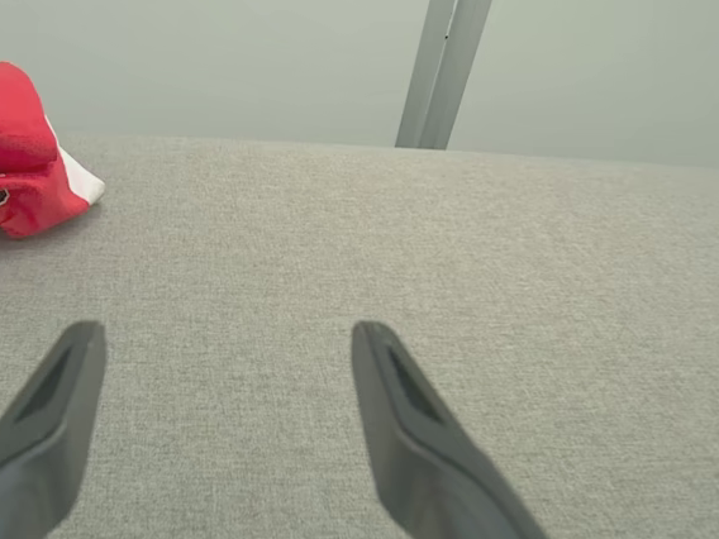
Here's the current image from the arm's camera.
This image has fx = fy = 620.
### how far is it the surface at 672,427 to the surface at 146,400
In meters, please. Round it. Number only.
0.22

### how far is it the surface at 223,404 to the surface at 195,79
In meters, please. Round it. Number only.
0.60

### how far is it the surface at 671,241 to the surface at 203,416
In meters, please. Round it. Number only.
0.34

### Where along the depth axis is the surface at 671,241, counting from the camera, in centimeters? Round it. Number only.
45

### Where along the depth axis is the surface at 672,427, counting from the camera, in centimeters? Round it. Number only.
30

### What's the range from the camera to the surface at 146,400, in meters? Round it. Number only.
0.24

